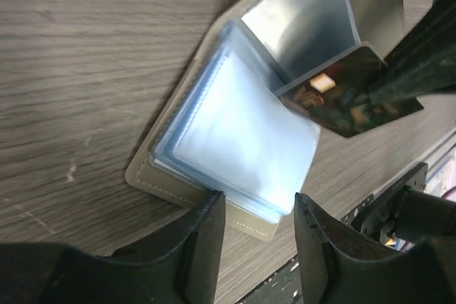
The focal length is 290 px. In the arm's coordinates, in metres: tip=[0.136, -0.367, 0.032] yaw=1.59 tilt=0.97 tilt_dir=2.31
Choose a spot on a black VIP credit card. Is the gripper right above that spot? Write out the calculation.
Black VIP credit card: at (323, 95)
Going straight down, the gripper lands at: (246, 195)
Gap right in the picture ≈ 0.037 m
Gap up in the picture ≈ 0.051 m
Picture right, in the arm's axes = (cos(yaw), sin(yaw)) = (cos(1.59), sin(1.59)) = (-0.019, 1.000)
Picture up, in the arm's axes = (-sin(yaw), cos(yaw)) = (-1.000, -0.019)
Move = gap right · picture right + gap up · picture up = 0.037 · (-0.019, 1.000) + 0.051 · (-1.000, -0.019) = (-0.052, 0.036) m
Goal = tip + move = (0.136, -0.367) + (-0.052, 0.036) = (0.084, -0.331) m
Length of the move = √((-0.052)² + 0.036²) = 0.063 m
Lined up (within 0.02 m)? 0.063 ≥ 0.02, so no
